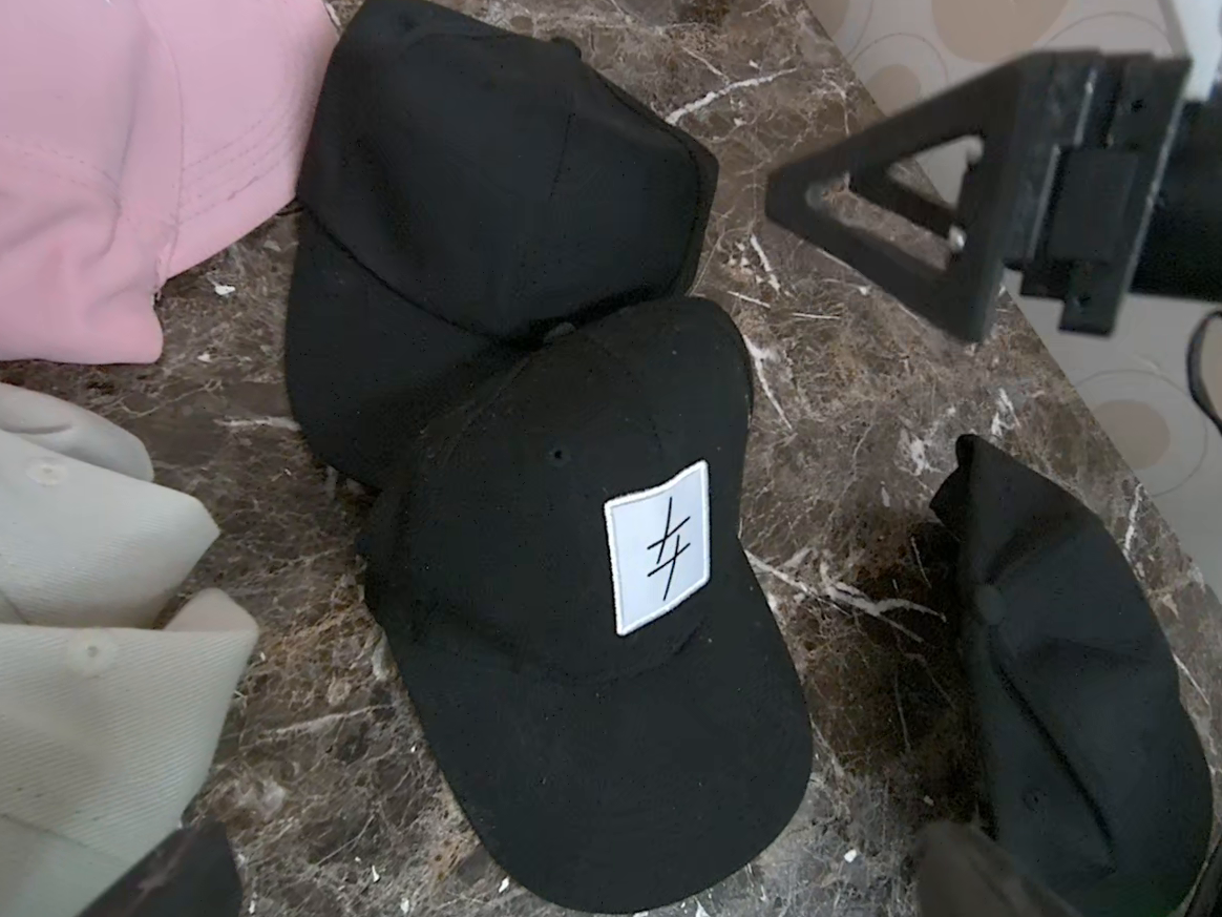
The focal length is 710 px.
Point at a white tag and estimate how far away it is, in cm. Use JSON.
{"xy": [659, 524], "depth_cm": 25.3}
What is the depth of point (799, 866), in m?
0.30
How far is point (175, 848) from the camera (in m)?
0.09
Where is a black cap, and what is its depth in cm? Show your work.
Position in the image: (569, 603)
Edge pixels: (536, 352), (629, 910)
Size in pixels = sqrt((629 - 536)^2 + (910 - 352)^2) = 566 px
True size ≈ 19.6 cm
Depth = focal length * true size / size in pixels = 710 * 19.6 / 566 = 24.6 cm
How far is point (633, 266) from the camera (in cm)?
33.3
